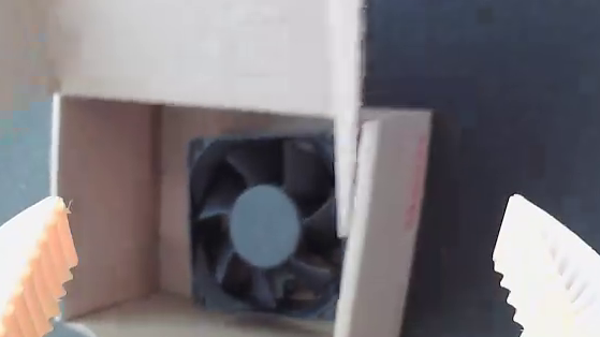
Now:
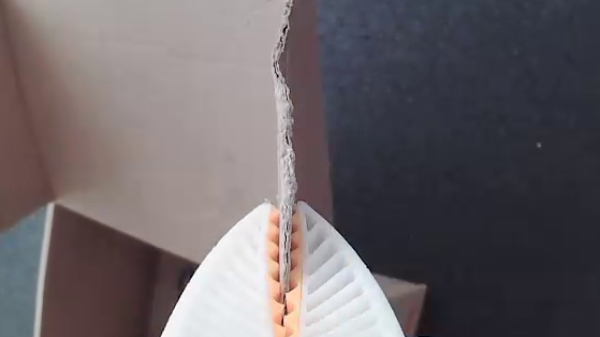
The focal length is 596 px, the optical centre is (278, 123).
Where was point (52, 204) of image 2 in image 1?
[57, 95]
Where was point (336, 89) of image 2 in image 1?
out of view
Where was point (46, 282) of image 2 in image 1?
[60, 180]
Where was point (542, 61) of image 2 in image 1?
out of view
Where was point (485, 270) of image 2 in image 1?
[484, 92]
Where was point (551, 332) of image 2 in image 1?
[559, 144]
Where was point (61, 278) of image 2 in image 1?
[74, 174]
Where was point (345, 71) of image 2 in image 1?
out of view
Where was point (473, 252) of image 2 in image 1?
[469, 76]
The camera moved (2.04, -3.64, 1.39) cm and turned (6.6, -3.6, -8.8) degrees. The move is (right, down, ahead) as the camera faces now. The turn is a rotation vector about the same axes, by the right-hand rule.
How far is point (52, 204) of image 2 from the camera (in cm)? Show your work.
Match in image 1: (57, 95)
Lens distortion: too large to triangulate
Depth ≈ 28.0 cm
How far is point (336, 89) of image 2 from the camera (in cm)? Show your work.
Match in image 1: out of view, so can't triangulate
Depth ≈ 31.5 cm
